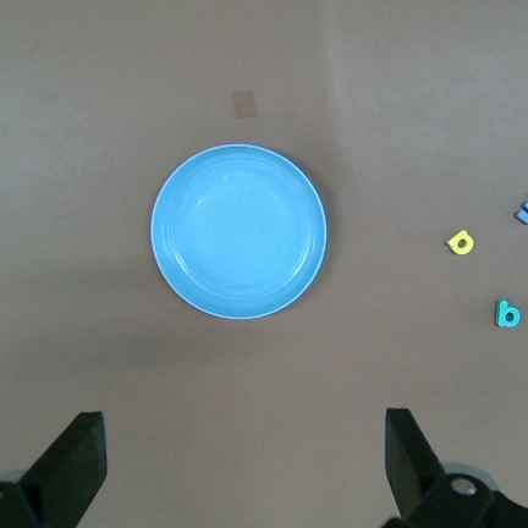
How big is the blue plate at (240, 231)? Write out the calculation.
Physical size ≈ 19.6 cm
Edges: (150, 231), (325, 231)
Size in the image = 325 - 150 = 175 px
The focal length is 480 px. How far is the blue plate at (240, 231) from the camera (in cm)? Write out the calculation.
Distance from the camera = focal length · physical size / size in the image = 480 · 19.6 / 175 = 53.8 cm
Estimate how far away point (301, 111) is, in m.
0.533
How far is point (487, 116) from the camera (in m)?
0.530
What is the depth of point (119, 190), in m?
0.550
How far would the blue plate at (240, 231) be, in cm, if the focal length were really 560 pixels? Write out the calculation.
Distance from the camera = focal length · physical size / size in the image = 560 · 19.6 / 175 = 62.7 cm
